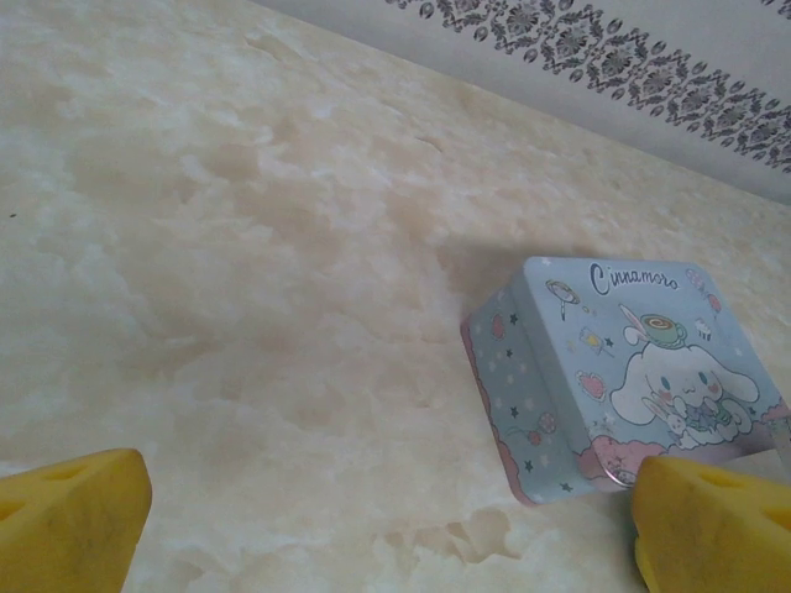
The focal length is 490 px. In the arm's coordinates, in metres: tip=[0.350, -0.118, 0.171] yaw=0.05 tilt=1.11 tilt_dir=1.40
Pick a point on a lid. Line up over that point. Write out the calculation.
Lid: pixel (660, 371)
Going straight down, the gripper lands at: (242, 565)
Gap right in the image ≈ 0.201 m
Gap up in the image ≈ 0.099 m
Image right, in the arm's axes = (cos(yaw), sin(yaw)) = (cos(0.05), sin(0.05)) = (0.999, 0.050)
Image up, in the arm's axes = (-sin(yaw), cos(yaw)) = (-0.050, 0.999)
Move = gap right × image right + gap up × image up = 0.201 × (0.999, 0.050) + 0.099 × (-0.050, 0.999) = (0.196, 0.109) m
New position = tip + move = (0.350, -0.118) + (0.196, 0.109) = (0.546, -0.009) m
Distance to move = √(0.196² + 0.109²) = 0.224 m
Already lined up (within 0.02 m)? 0.224 ≥ 0.02, so no
